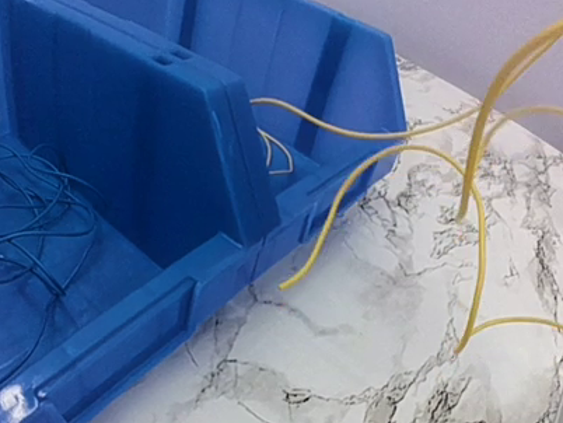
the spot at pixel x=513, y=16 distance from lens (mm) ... 532
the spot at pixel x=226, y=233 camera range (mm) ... 197
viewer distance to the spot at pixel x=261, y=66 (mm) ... 341
